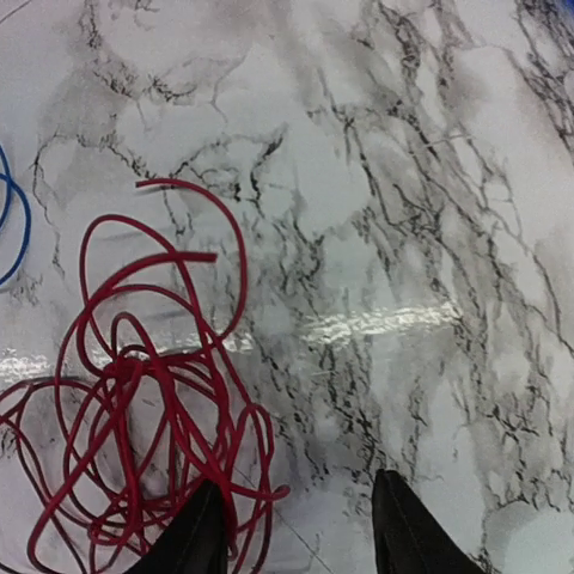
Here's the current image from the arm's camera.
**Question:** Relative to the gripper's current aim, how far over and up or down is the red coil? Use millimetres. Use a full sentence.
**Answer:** The sideways and vertical offset from the gripper's axis to the red coil is 67 millimetres left and 48 millimetres down.

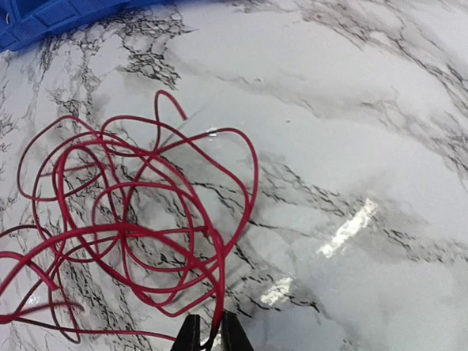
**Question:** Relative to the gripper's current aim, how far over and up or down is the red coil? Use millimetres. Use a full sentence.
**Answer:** The sideways and vertical offset from the gripper's axis to the red coil is 70 millimetres left and 40 millimetres up.

